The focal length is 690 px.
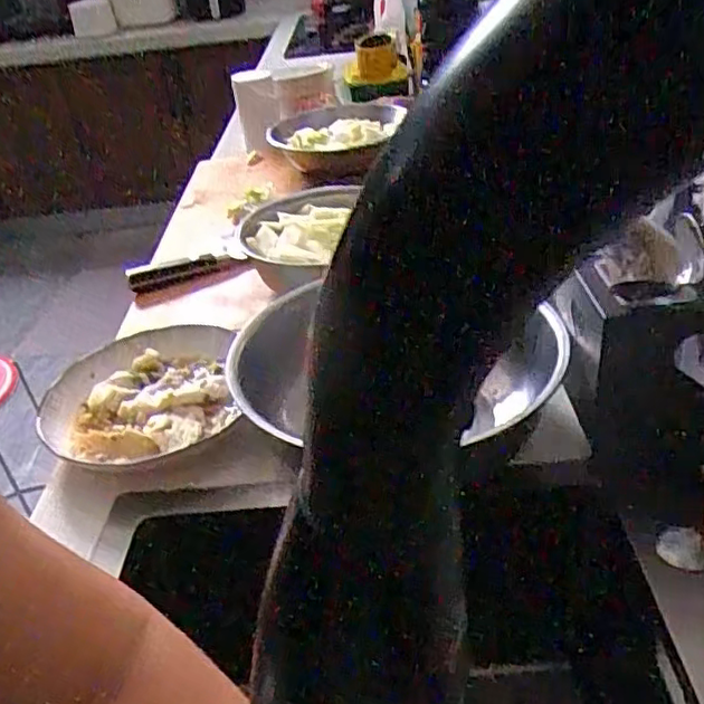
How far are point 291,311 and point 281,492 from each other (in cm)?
16.1

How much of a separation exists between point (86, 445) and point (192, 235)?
47.1 cm

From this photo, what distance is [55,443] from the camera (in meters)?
0.548

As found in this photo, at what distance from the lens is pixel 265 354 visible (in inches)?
24.26

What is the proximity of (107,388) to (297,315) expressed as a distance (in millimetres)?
181

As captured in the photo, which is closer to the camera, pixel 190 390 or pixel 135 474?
pixel 135 474

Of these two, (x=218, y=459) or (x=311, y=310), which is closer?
(x=218, y=459)

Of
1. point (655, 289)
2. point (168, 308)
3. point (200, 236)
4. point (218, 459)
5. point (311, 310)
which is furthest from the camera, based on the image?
point (200, 236)

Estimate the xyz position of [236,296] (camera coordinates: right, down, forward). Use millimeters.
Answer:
(-124, -59, 746)

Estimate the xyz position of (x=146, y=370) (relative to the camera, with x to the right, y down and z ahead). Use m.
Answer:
(-0.191, 0.017, 0.645)

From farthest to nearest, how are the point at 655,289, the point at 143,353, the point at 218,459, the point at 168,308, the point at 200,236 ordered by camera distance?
1. the point at 200,236
2. the point at 168,308
3. the point at 143,353
4. the point at 218,459
5. the point at 655,289

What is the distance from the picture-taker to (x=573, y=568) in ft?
1.624

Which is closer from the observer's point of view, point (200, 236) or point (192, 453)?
point (192, 453)

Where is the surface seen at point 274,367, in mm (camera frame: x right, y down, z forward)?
(-67, 13, 600)

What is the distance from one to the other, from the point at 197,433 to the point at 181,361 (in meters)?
0.114

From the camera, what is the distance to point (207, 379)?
612 millimetres

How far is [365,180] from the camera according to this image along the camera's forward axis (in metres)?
0.556

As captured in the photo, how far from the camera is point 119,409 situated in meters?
0.595

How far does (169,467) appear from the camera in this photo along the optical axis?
53.8 cm

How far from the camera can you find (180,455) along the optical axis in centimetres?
53.5

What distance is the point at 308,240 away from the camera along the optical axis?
2.213 feet

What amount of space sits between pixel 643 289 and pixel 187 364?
15.76 inches

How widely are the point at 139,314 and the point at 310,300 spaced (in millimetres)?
277
